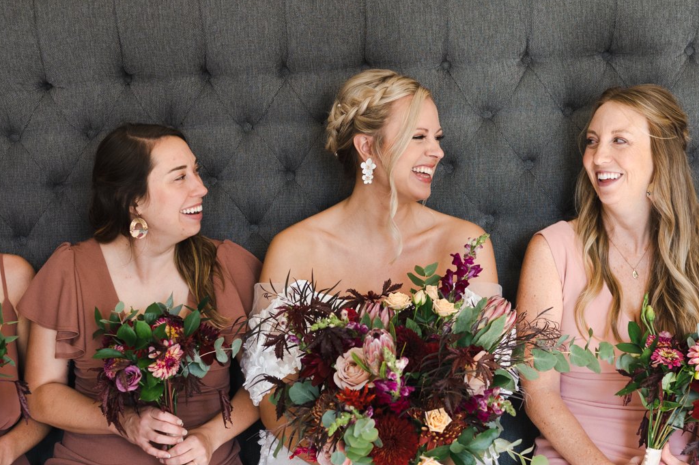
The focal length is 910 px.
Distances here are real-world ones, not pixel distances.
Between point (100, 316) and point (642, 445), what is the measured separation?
153 cm

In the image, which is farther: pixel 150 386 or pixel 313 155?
pixel 313 155

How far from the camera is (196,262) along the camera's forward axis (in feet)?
9.22

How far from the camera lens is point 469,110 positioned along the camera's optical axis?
301cm

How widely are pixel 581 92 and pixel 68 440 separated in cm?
193

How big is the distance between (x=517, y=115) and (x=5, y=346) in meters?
1.68

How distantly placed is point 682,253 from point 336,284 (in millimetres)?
1045

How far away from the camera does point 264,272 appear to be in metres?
2.84

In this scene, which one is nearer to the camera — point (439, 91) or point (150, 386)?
point (150, 386)

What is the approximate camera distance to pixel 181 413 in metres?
2.70

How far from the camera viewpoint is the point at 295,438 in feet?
7.61

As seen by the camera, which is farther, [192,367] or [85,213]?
[85,213]

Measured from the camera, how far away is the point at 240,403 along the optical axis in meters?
2.71

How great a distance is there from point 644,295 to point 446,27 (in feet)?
3.53

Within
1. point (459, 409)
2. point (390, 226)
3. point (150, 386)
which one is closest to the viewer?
point (459, 409)

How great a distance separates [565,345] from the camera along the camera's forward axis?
6.99ft

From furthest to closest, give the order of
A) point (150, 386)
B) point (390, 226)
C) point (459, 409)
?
point (390, 226) > point (150, 386) > point (459, 409)

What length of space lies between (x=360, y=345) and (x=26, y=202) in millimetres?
1579

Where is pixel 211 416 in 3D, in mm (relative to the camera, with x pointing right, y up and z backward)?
(-410, -552, -2753)

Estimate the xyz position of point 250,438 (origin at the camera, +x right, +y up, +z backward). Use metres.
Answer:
(-0.32, -0.66, -2.93)

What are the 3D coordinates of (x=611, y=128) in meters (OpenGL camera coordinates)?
(0.78, 0.31, -2.68)

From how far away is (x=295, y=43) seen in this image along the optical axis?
3.05 meters

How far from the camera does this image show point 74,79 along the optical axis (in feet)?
10.3
